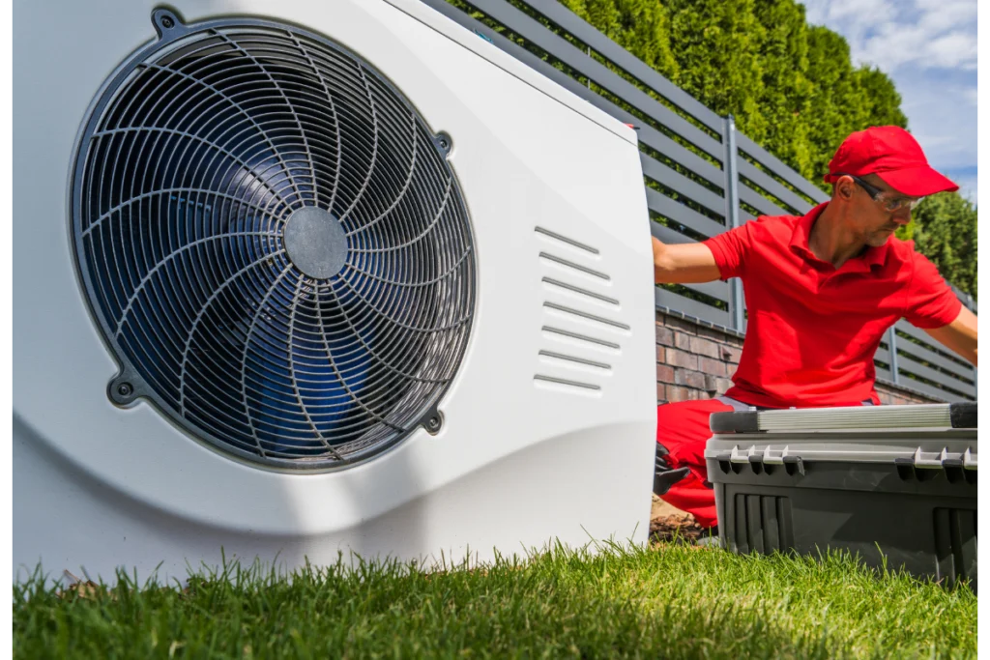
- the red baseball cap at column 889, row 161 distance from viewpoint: 2.43 m.
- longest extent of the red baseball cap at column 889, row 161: 0.26 m.
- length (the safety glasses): 0.16 m.
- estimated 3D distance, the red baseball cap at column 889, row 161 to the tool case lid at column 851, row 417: 0.75 m.
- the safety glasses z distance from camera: 2.45 m.
